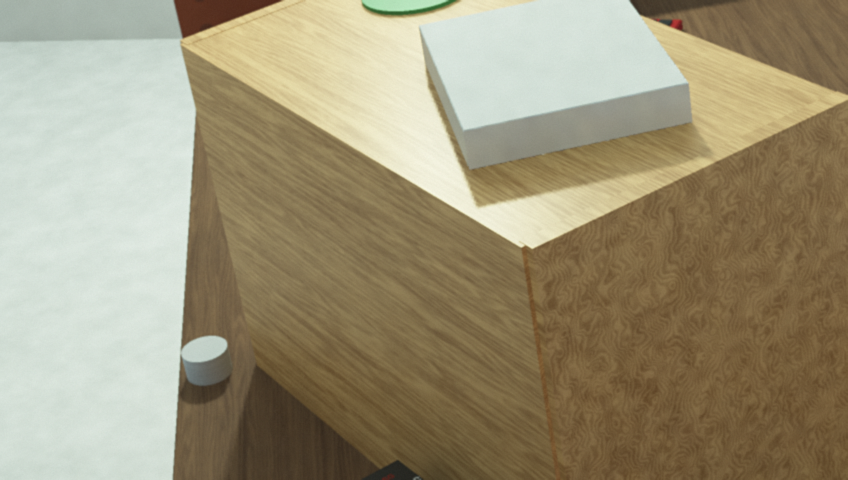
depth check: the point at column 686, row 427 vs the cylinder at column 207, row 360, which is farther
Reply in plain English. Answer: That would be the cylinder at column 207, row 360.
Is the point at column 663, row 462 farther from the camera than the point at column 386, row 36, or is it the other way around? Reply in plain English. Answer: The more distant is the point at column 386, row 36.
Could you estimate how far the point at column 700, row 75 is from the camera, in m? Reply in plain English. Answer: Looks like 1.37 m.
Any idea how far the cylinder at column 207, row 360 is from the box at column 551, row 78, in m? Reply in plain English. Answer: Looks like 0.53 m.
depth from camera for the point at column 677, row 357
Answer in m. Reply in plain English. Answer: The camera is 1.29 m from the point at column 677, row 357.
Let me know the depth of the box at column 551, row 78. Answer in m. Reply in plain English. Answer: Roughly 1.33 m from the viewpoint.
